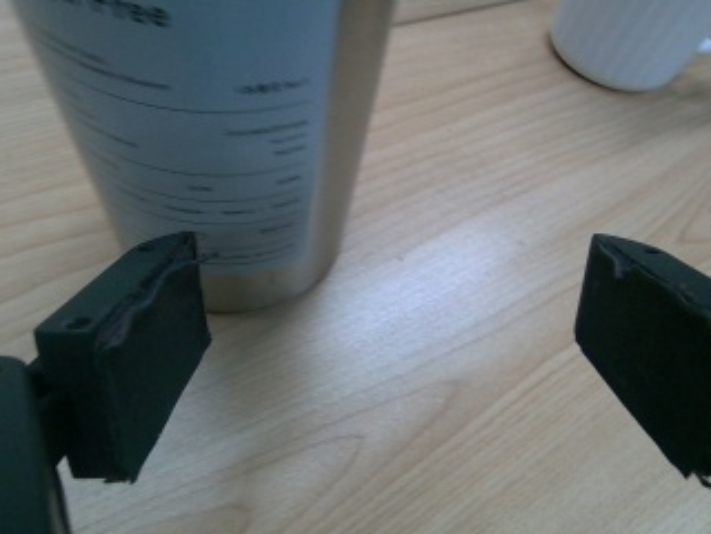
Query: Do you see a mug anywhere? (Y/N)
Result: Y
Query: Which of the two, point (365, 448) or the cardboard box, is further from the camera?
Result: not in this picture
